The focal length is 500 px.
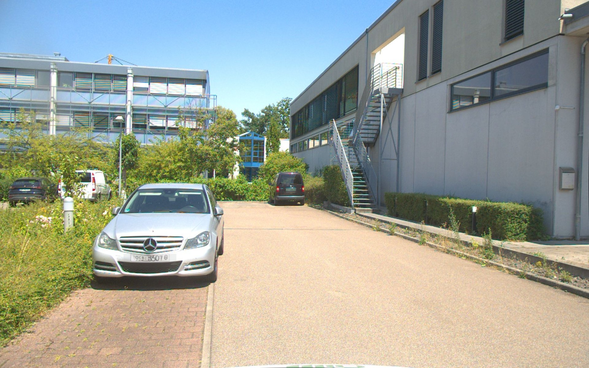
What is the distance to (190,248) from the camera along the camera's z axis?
716cm

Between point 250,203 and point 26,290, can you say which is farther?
point 250,203

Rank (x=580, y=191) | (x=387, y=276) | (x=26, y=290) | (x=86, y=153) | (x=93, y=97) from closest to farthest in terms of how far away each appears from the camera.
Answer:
(x=26, y=290) < (x=387, y=276) < (x=580, y=191) < (x=86, y=153) < (x=93, y=97)

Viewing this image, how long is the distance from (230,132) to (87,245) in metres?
29.6

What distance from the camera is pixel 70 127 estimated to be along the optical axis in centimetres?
4041

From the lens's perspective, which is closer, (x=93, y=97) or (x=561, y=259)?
(x=561, y=259)

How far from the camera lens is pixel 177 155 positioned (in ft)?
107

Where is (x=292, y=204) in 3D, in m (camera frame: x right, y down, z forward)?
(-0.39, 1.31, 29.23)

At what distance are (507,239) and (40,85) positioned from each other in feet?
135

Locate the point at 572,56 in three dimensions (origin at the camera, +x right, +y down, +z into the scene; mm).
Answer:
(6587, -2853, 11945)

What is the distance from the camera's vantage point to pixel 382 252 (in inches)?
434

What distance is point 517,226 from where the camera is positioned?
1183 centimetres

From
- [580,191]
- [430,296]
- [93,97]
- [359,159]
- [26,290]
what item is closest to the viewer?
[26,290]

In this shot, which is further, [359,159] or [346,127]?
[346,127]

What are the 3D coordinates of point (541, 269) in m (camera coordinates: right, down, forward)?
(4.22, 1.47, 8.63)

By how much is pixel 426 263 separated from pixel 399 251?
63.3 inches

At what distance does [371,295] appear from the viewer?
6850 millimetres

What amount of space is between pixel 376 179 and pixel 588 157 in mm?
13929

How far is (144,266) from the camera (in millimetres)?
7048

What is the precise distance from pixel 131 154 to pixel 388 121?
14.3 meters

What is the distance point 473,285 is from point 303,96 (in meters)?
41.9

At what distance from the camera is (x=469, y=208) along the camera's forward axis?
1355 centimetres

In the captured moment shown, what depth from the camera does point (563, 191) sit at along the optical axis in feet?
39.3
